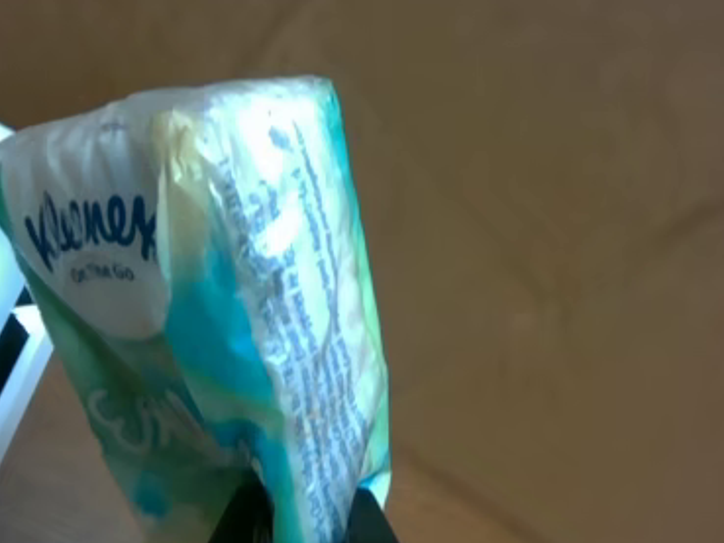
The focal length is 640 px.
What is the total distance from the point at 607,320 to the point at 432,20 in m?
0.139

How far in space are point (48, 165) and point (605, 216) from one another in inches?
7.81

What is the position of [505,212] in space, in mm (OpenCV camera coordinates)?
(52, -21, 236)

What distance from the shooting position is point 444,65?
0.205m

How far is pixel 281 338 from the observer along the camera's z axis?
0.246 feet

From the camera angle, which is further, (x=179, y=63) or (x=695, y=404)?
(x=695, y=404)

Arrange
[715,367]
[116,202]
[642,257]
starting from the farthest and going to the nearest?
[715,367] → [642,257] → [116,202]

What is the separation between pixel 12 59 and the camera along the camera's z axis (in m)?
0.237

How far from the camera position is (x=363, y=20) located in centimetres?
20.0

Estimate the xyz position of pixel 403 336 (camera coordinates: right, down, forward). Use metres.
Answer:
(0.018, 0.030, 0.293)

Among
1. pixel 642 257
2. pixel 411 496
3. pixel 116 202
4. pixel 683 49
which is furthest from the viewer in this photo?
pixel 411 496

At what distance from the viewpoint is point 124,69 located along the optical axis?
230 millimetres

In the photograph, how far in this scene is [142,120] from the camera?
6.8 centimetres

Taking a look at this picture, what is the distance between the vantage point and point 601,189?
0.222 meters

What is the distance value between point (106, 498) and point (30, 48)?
0.560 ft

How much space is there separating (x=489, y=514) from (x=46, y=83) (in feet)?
0.994

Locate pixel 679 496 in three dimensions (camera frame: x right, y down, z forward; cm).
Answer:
(16.2, 11.6, 33.1)

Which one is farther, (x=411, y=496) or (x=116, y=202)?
(x=411, y=496)

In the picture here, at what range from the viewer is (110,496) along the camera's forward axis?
22.9cm

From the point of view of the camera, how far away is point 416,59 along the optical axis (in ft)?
0.673

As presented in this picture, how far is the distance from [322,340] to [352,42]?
0.148 meters

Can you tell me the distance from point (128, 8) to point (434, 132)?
113 mm

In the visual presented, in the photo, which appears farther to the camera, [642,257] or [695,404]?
[695,404]
